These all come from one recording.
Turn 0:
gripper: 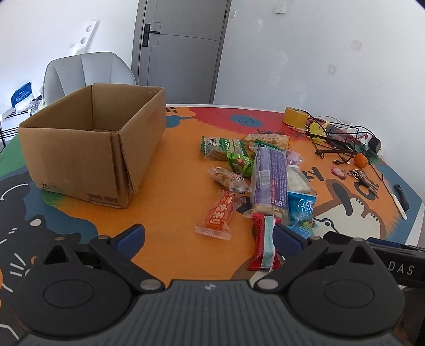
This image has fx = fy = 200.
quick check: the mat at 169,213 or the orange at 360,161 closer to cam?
The mat.
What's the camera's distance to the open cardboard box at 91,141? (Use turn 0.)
Approx. 6.3 inches.
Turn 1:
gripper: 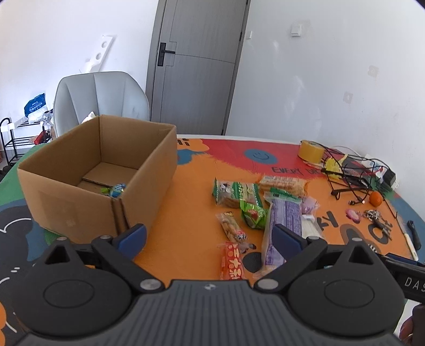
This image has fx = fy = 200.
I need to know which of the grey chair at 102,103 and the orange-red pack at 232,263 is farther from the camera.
The grey chair.
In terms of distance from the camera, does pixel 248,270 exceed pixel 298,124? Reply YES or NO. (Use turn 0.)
NO.
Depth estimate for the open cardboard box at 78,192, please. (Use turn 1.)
Approx. 5.7 inches.
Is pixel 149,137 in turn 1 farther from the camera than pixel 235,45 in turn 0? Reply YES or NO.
NO.
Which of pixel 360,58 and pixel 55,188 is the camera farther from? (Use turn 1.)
Pixel 360,58.
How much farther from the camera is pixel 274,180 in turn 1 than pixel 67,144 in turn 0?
7.9 inches.
